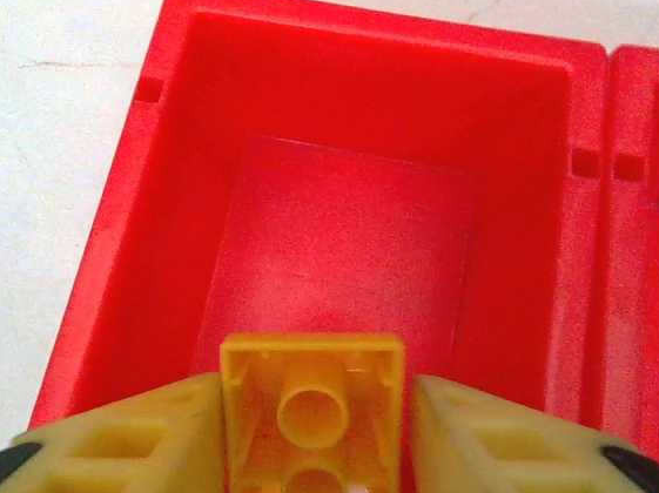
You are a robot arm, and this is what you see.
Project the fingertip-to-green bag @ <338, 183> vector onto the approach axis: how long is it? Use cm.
no green bag in this image
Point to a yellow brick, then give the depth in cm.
<313, 400>, 9 cm
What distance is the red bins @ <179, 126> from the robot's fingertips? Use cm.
8
